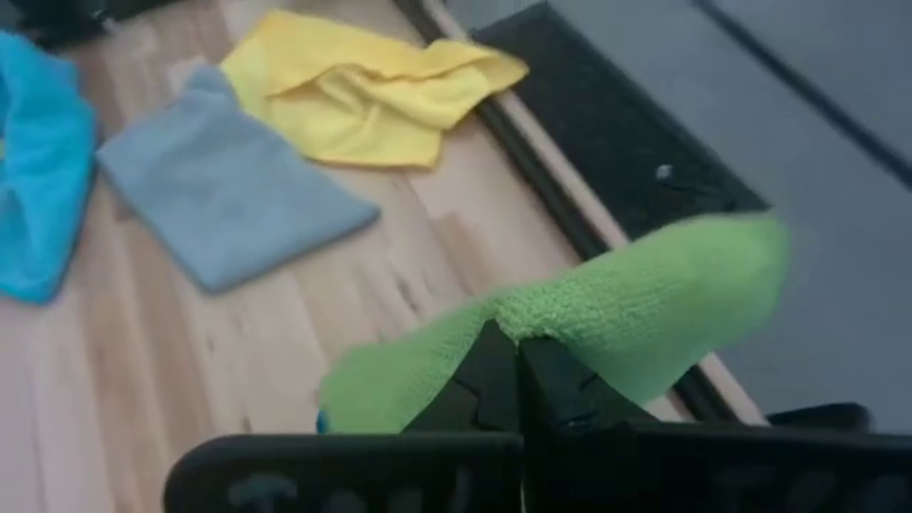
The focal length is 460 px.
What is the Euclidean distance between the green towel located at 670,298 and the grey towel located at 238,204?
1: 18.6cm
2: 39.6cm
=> 2
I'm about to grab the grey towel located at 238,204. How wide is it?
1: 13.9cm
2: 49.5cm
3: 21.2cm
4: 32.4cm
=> 1
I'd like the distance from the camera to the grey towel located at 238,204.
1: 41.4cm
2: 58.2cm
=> 1
